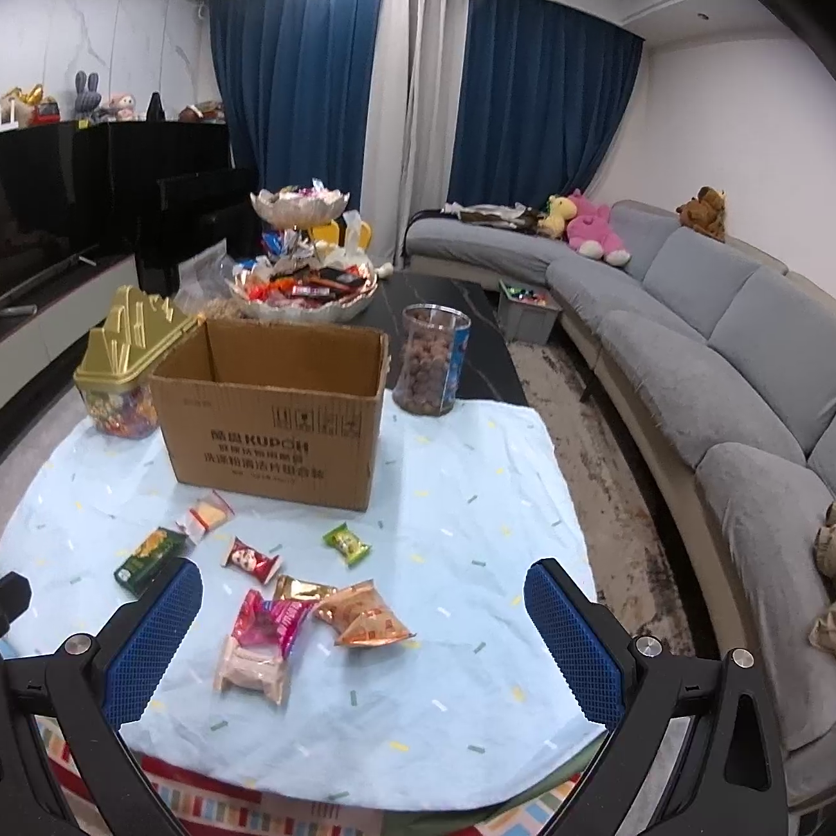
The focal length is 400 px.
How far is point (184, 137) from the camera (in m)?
1.702
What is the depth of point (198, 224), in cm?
178.0
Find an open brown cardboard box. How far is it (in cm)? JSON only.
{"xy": [281, 430], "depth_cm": 36.8}
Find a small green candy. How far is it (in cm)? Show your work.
Position in the image: (347, 543)
Endpoints: (332, 530), (362, 559)
Size in pixels = sqrt((362 - 332)**2 + (559 - 530)**2) = 42 px
Physical size ~ 4.3 cm
Depth = focal length * physical size / size in pixels = 400 * 4.3 / 42 = 41.0 cm
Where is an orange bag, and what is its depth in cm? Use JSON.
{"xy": [367, 613], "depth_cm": 29.9}
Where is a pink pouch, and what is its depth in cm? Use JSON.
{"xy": [265, 640], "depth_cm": 29.7}
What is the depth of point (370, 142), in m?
2.031
